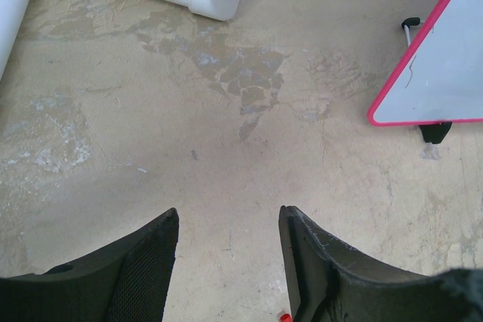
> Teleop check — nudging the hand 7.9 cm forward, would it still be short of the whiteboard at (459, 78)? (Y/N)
Y.
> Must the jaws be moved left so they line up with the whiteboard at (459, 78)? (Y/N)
N.
